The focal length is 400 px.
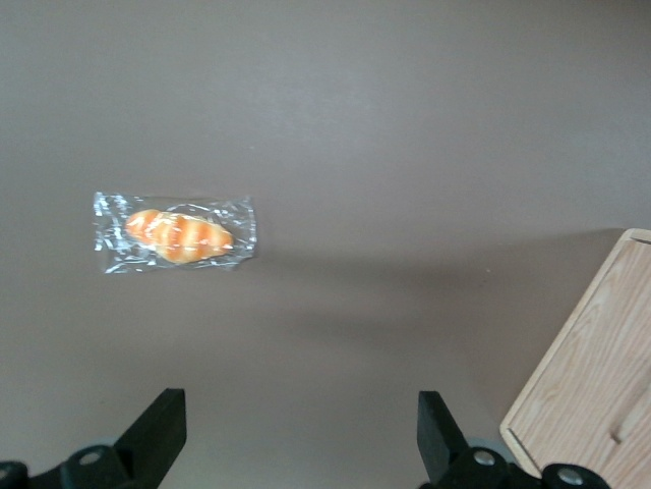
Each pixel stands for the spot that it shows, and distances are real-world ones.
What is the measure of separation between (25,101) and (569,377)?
75.9 centimetres

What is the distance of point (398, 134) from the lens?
49.8 cm

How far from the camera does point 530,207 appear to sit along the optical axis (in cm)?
52.1

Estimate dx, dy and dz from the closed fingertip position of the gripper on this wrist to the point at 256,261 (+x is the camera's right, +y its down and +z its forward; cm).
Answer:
(-8.3, -3.8, 36.1)

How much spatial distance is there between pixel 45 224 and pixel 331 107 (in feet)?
1.30

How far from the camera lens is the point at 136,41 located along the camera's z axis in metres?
0.47

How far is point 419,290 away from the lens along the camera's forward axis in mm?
540

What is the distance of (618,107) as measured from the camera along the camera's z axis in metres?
0.50

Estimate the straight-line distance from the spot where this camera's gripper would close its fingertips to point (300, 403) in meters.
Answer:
0.44

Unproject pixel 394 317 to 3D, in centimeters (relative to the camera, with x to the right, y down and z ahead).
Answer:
(9.1, 9.3, 54.7)

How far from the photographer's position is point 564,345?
534 mm

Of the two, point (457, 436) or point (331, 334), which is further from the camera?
point (331, 334)

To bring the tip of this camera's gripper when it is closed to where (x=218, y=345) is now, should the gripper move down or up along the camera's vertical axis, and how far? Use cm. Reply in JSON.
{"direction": "down", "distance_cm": 8.0}

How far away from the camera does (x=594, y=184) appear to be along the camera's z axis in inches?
20.37

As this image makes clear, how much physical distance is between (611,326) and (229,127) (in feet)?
1.73

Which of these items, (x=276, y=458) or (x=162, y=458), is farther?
(x=276, y=458)

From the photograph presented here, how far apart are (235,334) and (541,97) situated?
0.51 metres

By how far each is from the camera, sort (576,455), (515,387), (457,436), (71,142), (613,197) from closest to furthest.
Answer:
1. (457,436)
2. (576,455)
3. (71,142)
4. (613,197)
5. (515,387)

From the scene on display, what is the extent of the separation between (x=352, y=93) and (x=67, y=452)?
0.65 meters

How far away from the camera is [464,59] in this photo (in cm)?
48.3

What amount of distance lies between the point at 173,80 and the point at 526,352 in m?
0.60

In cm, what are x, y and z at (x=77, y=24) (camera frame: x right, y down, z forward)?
(-29.5, -26.5, 46.3)

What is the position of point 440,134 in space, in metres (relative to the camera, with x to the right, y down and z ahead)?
(0.143, -0.146, 0.500)

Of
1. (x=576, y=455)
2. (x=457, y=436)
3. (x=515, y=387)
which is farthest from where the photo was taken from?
(x=515, y=387)

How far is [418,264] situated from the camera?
1.748 feet

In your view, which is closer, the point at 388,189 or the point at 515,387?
the point at 388,189

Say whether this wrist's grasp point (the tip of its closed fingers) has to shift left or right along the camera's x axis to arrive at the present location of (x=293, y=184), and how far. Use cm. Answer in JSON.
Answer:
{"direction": "left", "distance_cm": 3.3}
